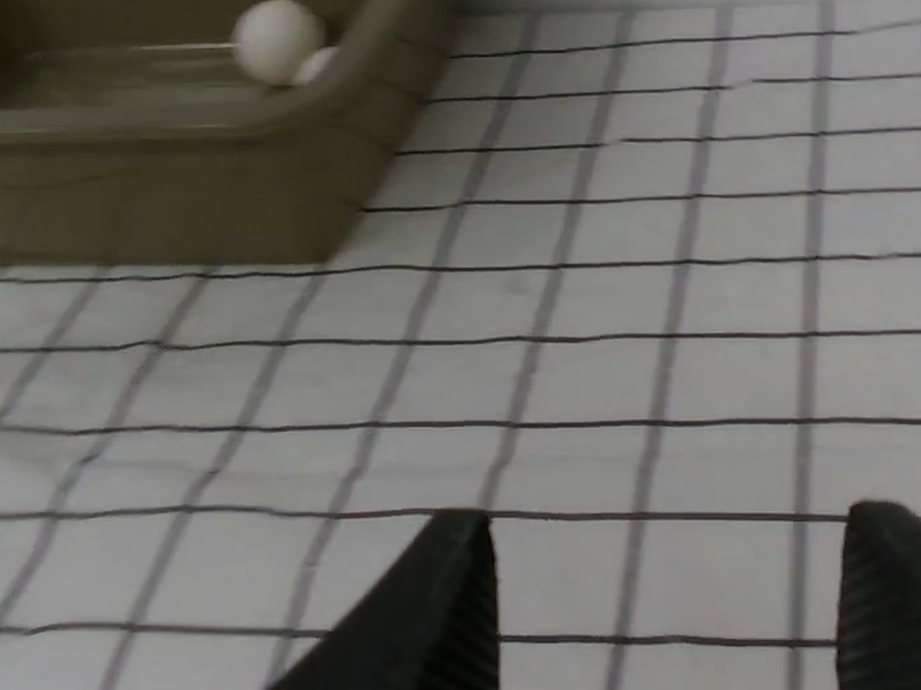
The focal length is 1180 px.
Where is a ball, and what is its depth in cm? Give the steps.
Position in the image: (278, 29)
Opposite edges: (246, 74), (302, 5)
Span in the image = sqrt((302 - 246)^2 + (74 - 5)^2) = 89 px
True span ≈ 4.3 cm
Distance = focal length * true span / span in the image = 1180 * 4.3 / 89 = 57.0 cm
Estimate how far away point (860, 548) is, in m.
0.11
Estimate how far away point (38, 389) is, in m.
0.43
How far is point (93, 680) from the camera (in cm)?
33.9
